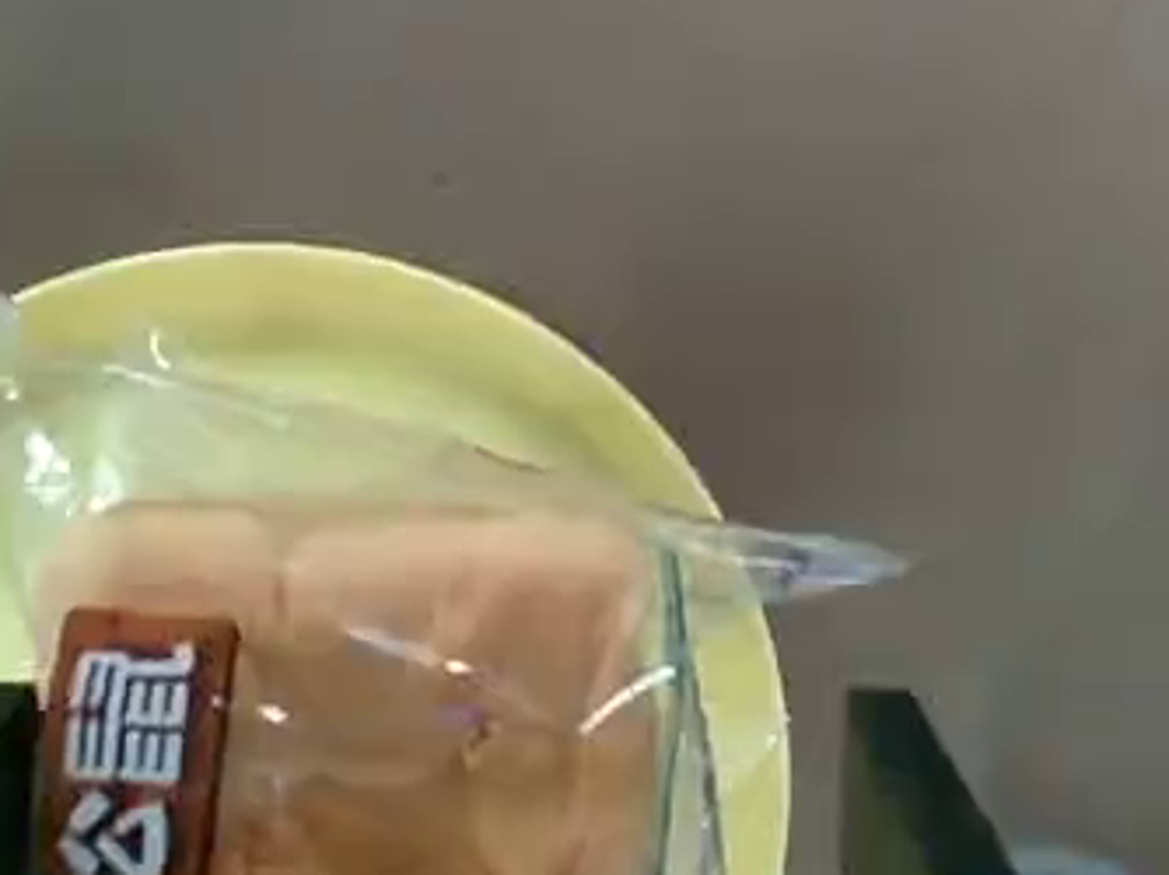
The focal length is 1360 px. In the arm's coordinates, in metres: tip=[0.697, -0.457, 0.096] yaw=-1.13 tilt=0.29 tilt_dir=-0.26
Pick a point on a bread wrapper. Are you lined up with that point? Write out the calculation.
Bread wrapper: at (365, 568)
Going straight down, the gripper lands at: (452, 708)
Offset right in the image ≈ -0.011 m
Offset up in the image ≈ 0.017 m
Image right, in the arm's axes = (cos(yaw), sin(yaw)) = (cos(-1.13), sin(-1.13)) = (0.427, -0.904)
Image up, in the arm's axes = (-sin(yaw), cos(yaw)) = (0.904, 0.427)
Move = offset right × image right + offset up × image up = -0.011 × (0.427, -0.904) + 0.017 × (0.904, 0.427) = (0.011, 0.017) m
Goal = tip + move = (0.697, -0.457) + (0.011, 0.017) = (0.708, -0.440) m
Length of the move = √(0.011² + 0.017²) = 0.02025 m
Lined up (within 0.02 m)? 0.02025 ≥ 0.02, so no
